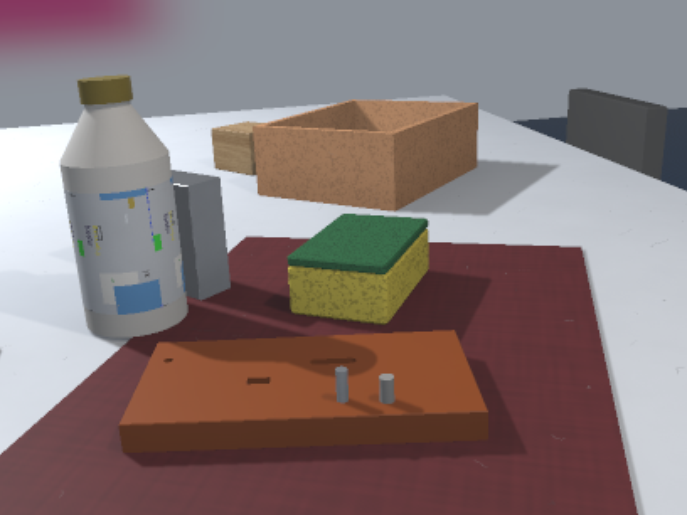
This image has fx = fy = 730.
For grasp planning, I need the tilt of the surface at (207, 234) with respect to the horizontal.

90 degrees

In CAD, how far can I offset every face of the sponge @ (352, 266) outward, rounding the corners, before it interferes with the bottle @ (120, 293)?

7 cm

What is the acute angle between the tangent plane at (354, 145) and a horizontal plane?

90 degrees

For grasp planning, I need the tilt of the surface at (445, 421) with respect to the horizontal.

88 degrees

